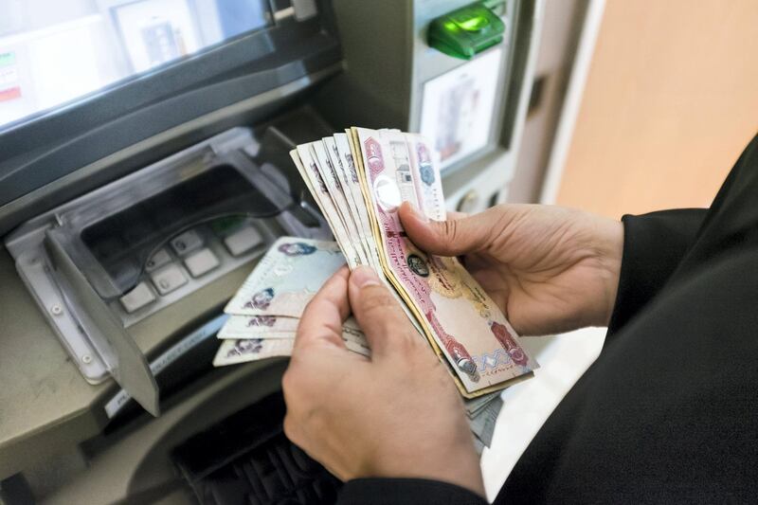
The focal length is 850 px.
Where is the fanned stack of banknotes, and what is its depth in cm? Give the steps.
Pixel: (385, 247)
Edge pixels: (291, 153), (513, 381)
Size in the image = sqrt((513 - 291)^2 + (381 - 153)^2) = 318 px
Actual size ≈ 15.9 cm
Depth = focal length * actual size / size in the image = 850 * 15.9 / 318 = 42.5 cm
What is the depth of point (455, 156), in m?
0.515
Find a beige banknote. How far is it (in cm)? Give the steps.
Pixel: (435, 278)
Edge pixels: (351, 130), (499, 386)
Size in the image = sqrt((499 - 351)^2 + (386 - 130)^2) = 296 px
Actual size ≈ 15.1 cm
Depth = focal length * actual size / size in the image = 850 * 15.1 / 296 = 43.4 cm
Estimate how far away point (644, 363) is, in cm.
30.2
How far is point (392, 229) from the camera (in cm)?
43.2
